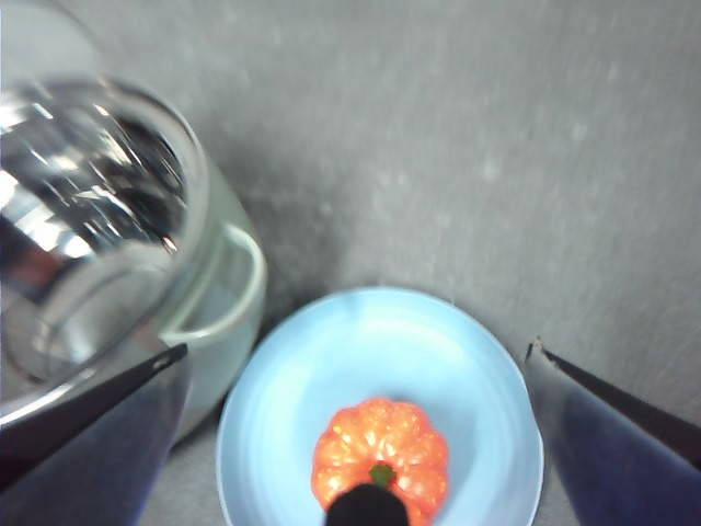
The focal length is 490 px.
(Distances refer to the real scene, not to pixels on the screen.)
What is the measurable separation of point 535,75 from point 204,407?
1.378 feet

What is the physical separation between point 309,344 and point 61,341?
180 millimetres

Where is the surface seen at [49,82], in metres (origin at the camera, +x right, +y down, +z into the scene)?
(-0.201, -0.116, 0.322)

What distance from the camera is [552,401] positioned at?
0.377ft

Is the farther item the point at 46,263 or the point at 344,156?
the point at 344,156

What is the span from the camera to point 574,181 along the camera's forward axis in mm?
415

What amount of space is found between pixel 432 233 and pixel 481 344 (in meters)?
0.109

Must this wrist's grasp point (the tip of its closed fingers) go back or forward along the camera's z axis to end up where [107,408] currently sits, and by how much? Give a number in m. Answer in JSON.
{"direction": "back", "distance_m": 0.043}

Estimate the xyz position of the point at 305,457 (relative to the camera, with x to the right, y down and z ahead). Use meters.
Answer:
(-0.036, 0.129, 0.325)

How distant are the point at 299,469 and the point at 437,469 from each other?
0.100 m

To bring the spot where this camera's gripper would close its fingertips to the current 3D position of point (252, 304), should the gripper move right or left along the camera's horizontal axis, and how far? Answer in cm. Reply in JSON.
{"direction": "left", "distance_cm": 5.5}

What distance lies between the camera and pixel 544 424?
0.119m

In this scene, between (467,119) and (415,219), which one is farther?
(467,119)

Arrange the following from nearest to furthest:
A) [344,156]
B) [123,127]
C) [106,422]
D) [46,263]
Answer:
[106,422] < [123,127] < [46,263] < [344,156]

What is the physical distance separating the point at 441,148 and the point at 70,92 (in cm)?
29.3

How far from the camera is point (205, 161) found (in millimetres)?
282

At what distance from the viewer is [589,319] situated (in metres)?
0.354

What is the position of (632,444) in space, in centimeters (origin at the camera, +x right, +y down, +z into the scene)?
(4.9, 3.3, 8.9)

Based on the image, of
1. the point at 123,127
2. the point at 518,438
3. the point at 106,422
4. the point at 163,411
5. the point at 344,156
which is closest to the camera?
the point at 106,422

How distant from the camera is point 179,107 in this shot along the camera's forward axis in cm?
51.6

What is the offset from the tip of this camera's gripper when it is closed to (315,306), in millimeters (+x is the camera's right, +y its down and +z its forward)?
(-31, 6, 220)

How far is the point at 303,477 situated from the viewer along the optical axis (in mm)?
319

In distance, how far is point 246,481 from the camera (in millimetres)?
315

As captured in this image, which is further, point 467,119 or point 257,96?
point 257,96

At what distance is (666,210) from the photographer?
15.38 inches

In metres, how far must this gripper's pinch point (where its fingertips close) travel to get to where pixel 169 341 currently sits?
0.153

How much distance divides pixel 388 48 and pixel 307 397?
0.377 meters
